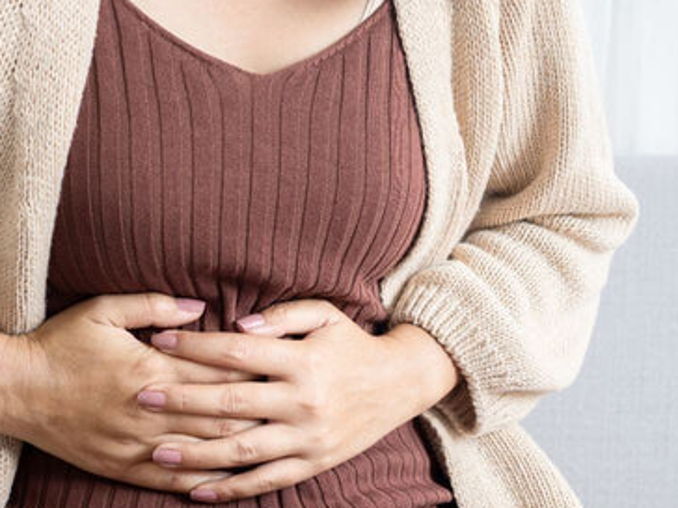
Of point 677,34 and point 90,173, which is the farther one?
point 677,34

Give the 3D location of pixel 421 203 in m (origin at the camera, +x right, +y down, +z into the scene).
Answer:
(0.06, -0.04, 1.03)

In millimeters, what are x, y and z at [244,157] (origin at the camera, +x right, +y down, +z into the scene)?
(-64, -66, 933)

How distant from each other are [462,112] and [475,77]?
0.10 ft

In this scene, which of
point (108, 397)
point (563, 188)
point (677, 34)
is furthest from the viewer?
point (677, 34)

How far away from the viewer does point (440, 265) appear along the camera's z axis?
1.07 metres

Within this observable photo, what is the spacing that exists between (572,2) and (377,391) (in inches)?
14.7

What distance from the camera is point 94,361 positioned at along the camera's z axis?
91 centimetres

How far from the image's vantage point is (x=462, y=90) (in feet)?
3.54

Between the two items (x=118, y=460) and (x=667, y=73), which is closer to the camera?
(x=118, y=460)

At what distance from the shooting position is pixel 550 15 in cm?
109

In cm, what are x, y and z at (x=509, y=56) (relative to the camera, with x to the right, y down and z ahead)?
(14, -16, 109)

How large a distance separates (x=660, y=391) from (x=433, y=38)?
24.2 inches

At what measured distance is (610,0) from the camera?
191cm

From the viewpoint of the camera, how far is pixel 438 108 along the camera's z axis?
1.04 m

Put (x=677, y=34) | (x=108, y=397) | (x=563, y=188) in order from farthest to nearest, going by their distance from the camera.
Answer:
(x=677, y=34) → (x=563, y=188) → (x=108, y=397)

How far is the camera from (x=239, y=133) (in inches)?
36.8

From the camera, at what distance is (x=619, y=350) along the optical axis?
1.51 metres

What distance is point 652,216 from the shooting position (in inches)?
60.3

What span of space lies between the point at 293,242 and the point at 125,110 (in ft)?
0.48

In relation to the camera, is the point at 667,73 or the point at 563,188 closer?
the point at 563,188

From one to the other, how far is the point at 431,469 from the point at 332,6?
365 millimetres

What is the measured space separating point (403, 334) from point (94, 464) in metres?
0.25
